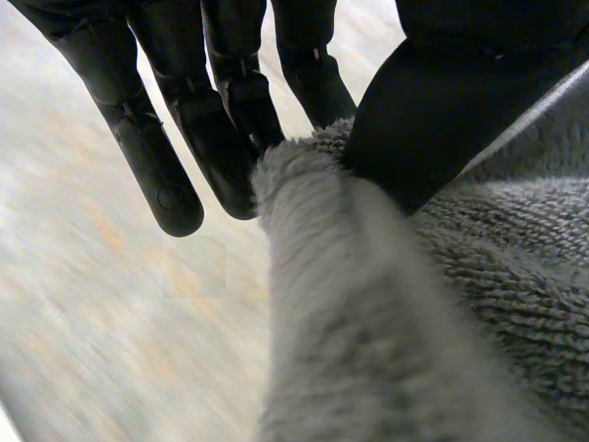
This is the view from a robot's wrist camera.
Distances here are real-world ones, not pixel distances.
Point [8, 170] and point [208, 424] are 44.8 centimetres apart.
The estimated distance from point [9, 404] to point [127, 304] is 18.0 centimetres.
The real-world distance between point [171, 345] and point [50, 351] is approximately 15.5 centimetres.
